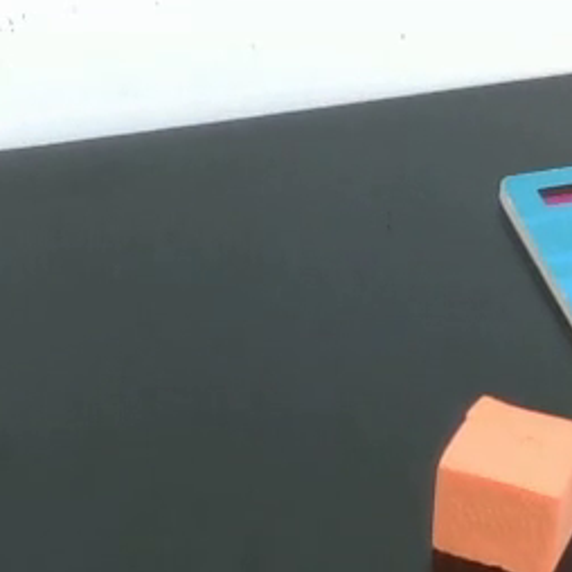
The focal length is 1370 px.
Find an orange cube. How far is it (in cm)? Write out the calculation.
Location: (512, 489)
Edges: (489, 564), (532, 412)
Size in pixels = √((532 − 489)² + (564 − 412)²) = 158 px
Actual size ≈ 5.0 cm
Distance = focal length × actual size ÷ size in pixels = 1370 × 5.0 ÷ 158 = 43.4 cm
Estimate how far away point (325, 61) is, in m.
0.69
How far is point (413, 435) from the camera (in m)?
0.48
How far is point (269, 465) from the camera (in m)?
0.48
